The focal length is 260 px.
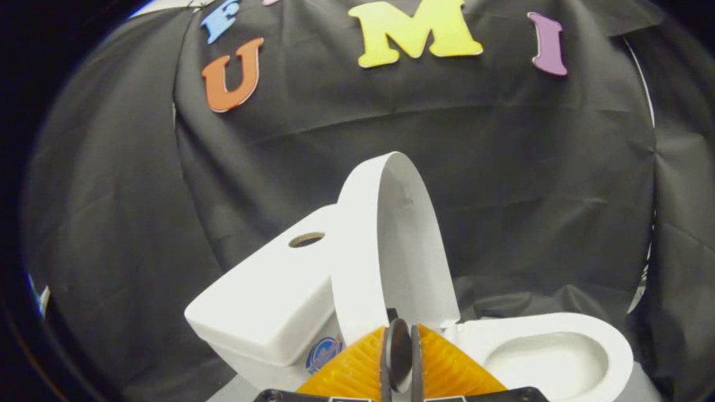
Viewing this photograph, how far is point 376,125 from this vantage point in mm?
821

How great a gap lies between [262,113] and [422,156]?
0.642m

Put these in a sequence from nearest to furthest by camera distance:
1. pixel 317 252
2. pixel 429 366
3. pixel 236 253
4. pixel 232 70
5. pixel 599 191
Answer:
pixel 429 366
pixel 317 252
pixel 599 191
pixel 232 70
pixel 236 253

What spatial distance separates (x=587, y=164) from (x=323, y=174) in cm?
98.3

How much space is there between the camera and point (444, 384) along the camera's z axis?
7.0 centimetres

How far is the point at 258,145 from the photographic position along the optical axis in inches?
37.69

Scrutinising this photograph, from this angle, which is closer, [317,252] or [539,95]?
[317,252]

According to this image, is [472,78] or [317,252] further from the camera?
[472,78]

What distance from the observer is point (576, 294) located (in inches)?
28.48

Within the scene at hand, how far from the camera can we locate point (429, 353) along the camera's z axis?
0.098 meters

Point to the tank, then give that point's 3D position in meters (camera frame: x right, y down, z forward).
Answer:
(270, 304), at (-0.065, 0.081, 0.161)

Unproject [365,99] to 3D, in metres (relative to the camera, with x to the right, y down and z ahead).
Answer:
(0.011, -0.391, 0.792)

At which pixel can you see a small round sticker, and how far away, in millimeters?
(323, 353), 165 millimeters

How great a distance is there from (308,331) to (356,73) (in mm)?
848

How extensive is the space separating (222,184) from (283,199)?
1.212 feet

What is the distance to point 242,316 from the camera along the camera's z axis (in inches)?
5.87

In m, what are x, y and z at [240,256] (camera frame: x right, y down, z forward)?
(-0.617, 0.305, 1.194)

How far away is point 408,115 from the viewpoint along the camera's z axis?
782mm

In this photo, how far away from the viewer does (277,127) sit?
90.7 cm
